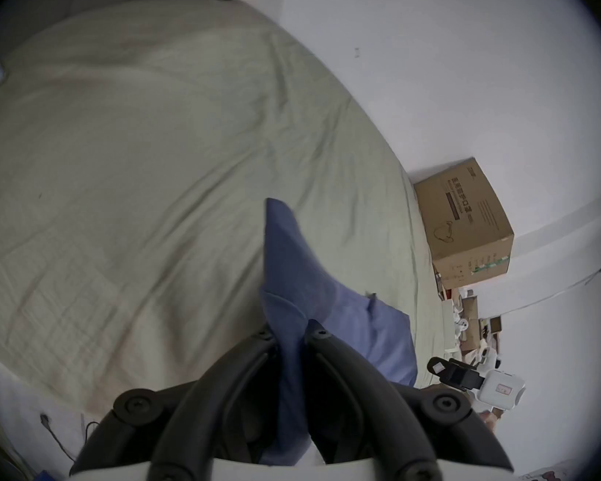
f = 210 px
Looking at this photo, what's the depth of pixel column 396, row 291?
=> The depth is 43.8 centimeters.
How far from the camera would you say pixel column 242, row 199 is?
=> About 20.3 centimeters from the camera.
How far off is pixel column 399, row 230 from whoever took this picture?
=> 58.9 centimeters from the camera.
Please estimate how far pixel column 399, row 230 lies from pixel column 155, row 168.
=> That's roughly 61.6 centimeters.
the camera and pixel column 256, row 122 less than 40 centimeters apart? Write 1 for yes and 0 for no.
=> 1
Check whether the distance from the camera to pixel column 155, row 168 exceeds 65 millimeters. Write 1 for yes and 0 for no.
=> 1
